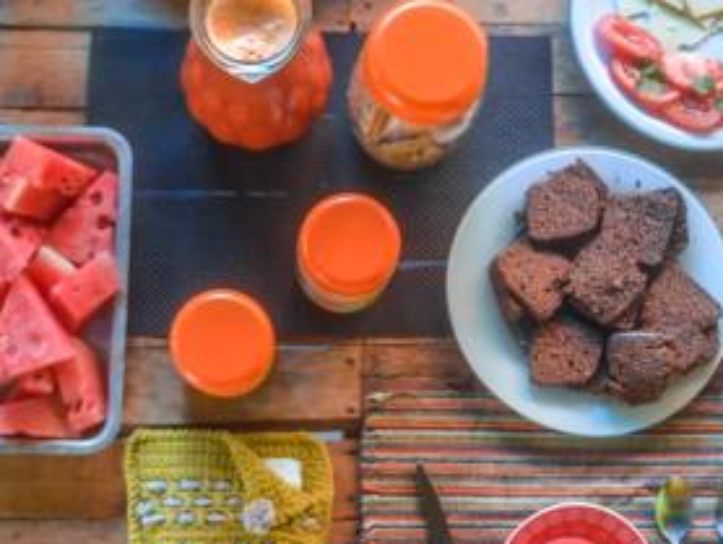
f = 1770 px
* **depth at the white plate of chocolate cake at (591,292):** 1.5 m
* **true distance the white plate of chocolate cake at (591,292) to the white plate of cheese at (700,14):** 0.3 m
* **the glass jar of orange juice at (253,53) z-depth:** 1.4 m
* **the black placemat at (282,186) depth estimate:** 1.6 m
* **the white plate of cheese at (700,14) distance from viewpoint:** 1.6 m
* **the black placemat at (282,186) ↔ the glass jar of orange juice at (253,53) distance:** 0.2 m
